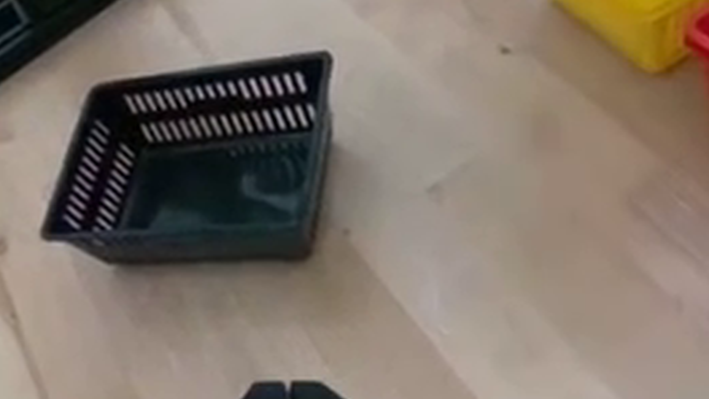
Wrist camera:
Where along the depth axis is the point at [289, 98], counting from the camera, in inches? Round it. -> 20 in
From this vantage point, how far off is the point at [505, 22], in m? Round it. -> 0.52 m
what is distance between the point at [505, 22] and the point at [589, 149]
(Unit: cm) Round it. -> 10 cm
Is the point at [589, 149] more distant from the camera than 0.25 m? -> yes
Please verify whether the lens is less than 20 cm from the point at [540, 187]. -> no
